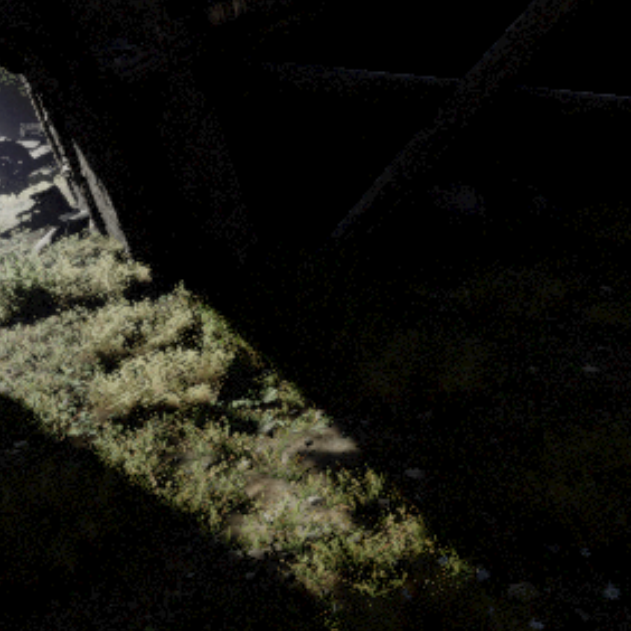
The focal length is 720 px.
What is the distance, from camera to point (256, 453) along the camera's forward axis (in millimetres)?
4099

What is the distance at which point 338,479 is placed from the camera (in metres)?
3.76

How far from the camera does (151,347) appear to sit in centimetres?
512

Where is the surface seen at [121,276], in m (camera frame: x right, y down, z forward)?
(-2.06, -0.39, 7.27)

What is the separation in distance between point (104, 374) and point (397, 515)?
2704 mm

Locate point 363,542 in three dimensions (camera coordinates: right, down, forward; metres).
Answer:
(0.18, 0.96, 3.02)

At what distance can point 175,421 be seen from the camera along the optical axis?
449 cm

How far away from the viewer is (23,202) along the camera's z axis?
46.7ft

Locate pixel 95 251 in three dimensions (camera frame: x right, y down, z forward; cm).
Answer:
(-298, -83, 923)

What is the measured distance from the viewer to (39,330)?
6523mm

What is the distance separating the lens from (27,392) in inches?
193

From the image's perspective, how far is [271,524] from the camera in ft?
11.2

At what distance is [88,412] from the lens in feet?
14.8
